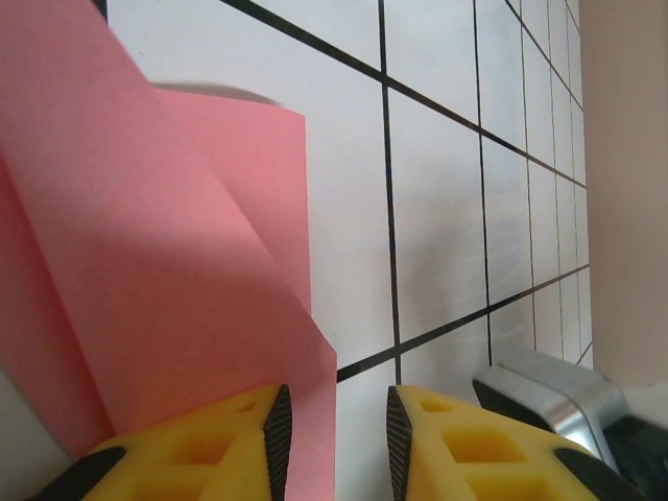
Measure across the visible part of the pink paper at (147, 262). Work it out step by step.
Physical size ≈ 4.0 cm
Edge pixels: (67, 314), (236, 205)
Apparent size = √((236 - 67)² + (314 - 205)²) = 201 px
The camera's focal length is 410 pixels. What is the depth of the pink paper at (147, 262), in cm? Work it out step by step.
Depth = focal length × physical size / apparent size = 410 × 4.0 / 201 = 8.2 cm
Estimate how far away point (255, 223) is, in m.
0.104
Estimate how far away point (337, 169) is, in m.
0.128
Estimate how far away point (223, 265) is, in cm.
9.2
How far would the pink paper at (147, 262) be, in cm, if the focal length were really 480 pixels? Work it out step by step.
Depth = focal length × physical size / apparent size = 480 × 4.0 / 201 = 9.6 cm
